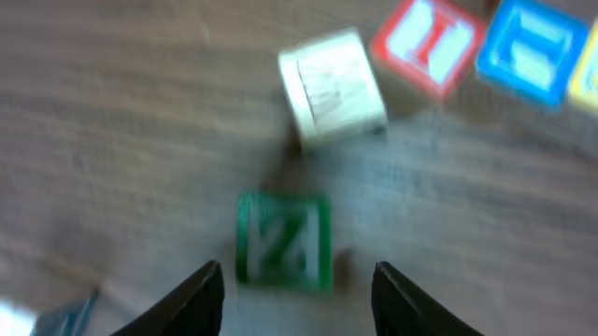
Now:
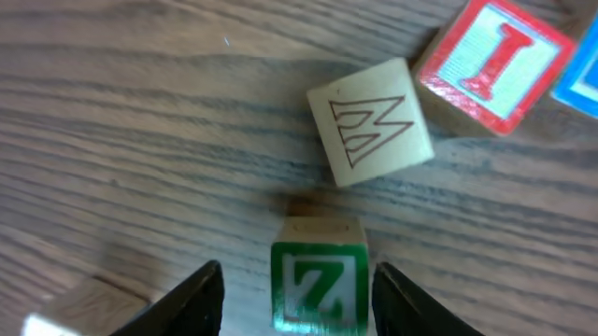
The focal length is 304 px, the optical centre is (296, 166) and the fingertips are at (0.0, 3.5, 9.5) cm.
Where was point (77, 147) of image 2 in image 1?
[42, 122]
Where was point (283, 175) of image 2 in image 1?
[252, 154]
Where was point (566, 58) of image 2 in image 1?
[482, 37]
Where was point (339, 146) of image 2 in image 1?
[304, 102]
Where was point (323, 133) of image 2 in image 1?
[291, 91]
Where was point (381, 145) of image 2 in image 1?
[341, 101]
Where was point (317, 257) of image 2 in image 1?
[281, 206]
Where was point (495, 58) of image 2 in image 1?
[429, 36]
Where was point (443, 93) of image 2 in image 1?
[391, 62]
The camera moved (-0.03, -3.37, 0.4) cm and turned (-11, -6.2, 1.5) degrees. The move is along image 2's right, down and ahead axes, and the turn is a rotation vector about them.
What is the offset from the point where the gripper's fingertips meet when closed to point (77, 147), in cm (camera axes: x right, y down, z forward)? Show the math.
Match in image 1: (42, 122)
Lens distortion: small
Without the rotation = (42, 122) rotated by (11, 6.2, -1.5) degrees = (82, 72)
Parallax in y = 72 - 147 = -75 px
Pixels from centre = 72 - 166 = -94 px
Depth = (focal length × move down - pixels from centre × move ahead) / parallax = (304 × (-3.37) - (-94) × 0.4) / (-75) = (-1024.48 - (-37.6)) / (-75) = -986.88 / (-75) = 13.2 cm
Right of the camera ≈ -9.7 cm
Down from the camera ≈ -0.9 cm
Offset = (right, down, depth) - fingertips = (-9.7, -0.9, 13.2) - (0.0, 3.5, 9.5) = (-9.7, -4.4, 3.7) cm
Would closing now pinch that exact spot? no
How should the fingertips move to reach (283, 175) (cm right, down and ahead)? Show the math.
Match in image 1: (252, 154)
Lens distortion: small
Without the rotation = (252, 154) rotated by (11, 6.2, -1.5) degrees = (284, 95)
Parallax in y = 95 - 175 = -80 px
Pixels from centre = 95 - 166 = -71 px
Depth = (focal length × move down - pixels from centre × move ahead) / parallax = (304 × (-3.37) - (-71) × 0.4) / (-80) = (-1024.48 - (-28.4)) / (-80) = -996.08 / (-80) = 12.5 cm
Right of the camera = (x - centre x) × depth / focal length = (283 - 296) × 12.5 / 304 = -0.5 cm
Down from the camera = (y - centre y) × depth / focal length = (175 - 166) × 12.5 / 304 = 0.4 cm
Offset = (right, down, depth) - fingertips = (-0.5, 0.4, 12.5) - (0.0, 3.5, 9.5) = (-0.5, -3.1, 3.0) cm
Would closing now pinch that exact spot? no
